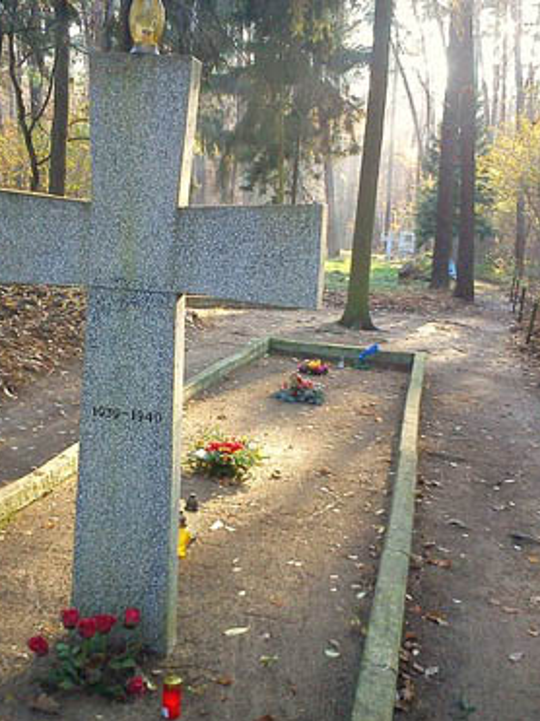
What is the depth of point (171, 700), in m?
3.250
